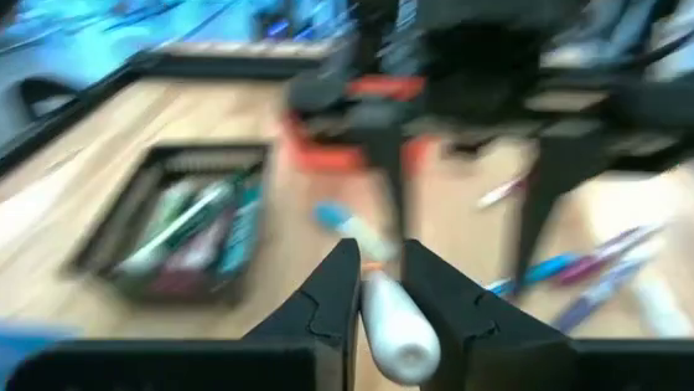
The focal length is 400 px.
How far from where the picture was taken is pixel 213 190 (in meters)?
0.357

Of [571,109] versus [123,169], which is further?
[123,169]

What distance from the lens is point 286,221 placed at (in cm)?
35.6

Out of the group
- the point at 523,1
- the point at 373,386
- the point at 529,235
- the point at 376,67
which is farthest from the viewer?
the point at 376,67

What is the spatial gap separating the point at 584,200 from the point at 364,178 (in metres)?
0.207

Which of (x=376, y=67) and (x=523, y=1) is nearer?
(x=523, y=1)

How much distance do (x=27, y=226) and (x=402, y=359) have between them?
409 mm

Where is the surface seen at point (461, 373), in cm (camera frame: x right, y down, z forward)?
(1.8, 2.8, 6.5)

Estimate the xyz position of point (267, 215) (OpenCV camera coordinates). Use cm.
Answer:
(-7.2, 1.8, 36.3)

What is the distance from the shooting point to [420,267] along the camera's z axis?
88mm

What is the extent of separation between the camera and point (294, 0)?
216.3cm

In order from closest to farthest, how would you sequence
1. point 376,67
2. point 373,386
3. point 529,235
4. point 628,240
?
point 529,235, point 373,386, point 628,240, point 376,67

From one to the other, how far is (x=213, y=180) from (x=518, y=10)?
297 mm

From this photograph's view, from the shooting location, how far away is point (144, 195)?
1.075 ft

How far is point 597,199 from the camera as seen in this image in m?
0.376

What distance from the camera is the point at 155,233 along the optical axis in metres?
0.316

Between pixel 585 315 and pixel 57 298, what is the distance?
0.374 m

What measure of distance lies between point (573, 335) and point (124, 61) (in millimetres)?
685

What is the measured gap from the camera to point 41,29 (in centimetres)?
352.0

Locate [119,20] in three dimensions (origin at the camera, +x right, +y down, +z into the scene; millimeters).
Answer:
(-2074, -1595, 3598)

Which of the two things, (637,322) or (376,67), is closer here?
(637,322)

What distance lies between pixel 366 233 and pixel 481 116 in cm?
18.0

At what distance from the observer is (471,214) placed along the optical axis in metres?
0.361
